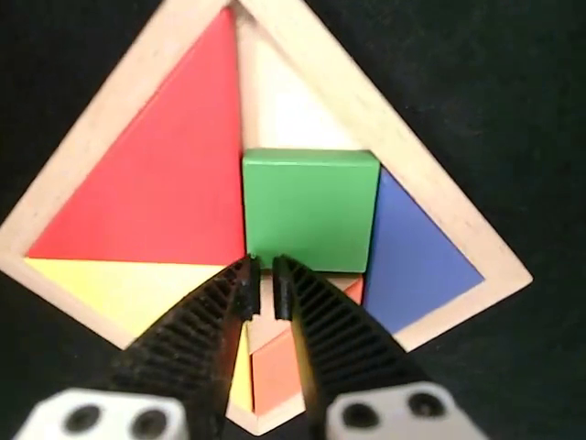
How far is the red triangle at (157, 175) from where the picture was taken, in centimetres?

11.4

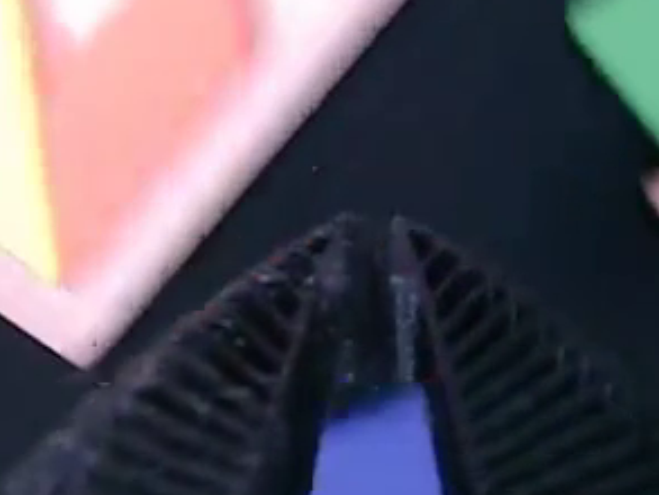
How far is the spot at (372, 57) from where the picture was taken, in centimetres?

18.1

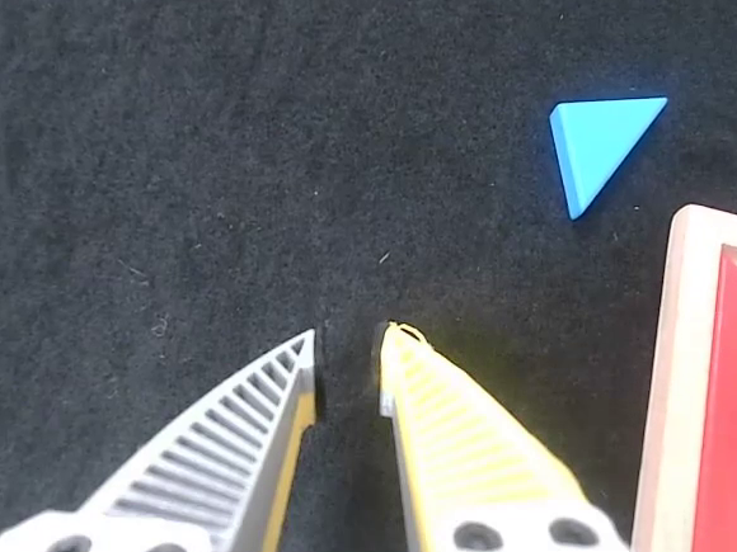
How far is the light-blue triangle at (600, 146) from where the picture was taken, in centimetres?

16.4

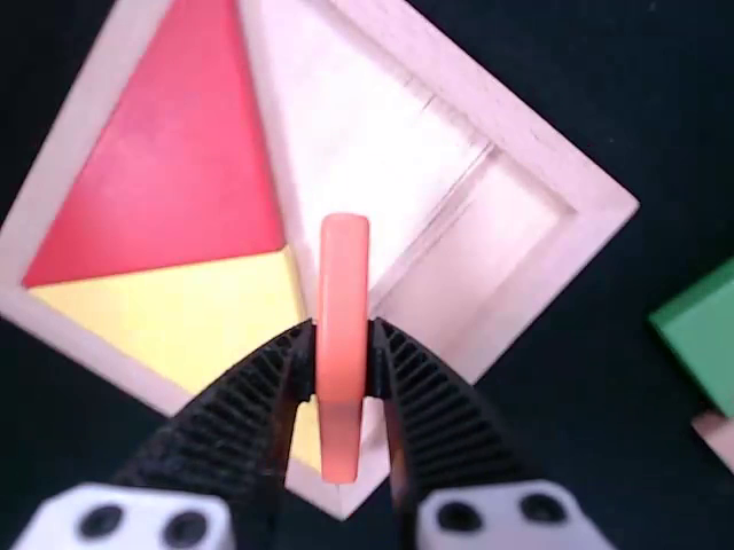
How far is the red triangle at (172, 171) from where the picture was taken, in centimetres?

12.7

